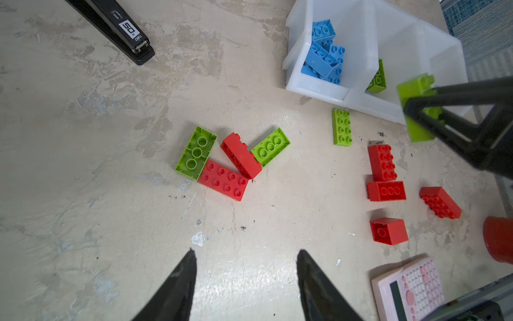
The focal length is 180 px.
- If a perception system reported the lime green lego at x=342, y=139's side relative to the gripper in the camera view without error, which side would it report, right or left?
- Right
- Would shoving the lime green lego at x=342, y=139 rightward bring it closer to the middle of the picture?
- No
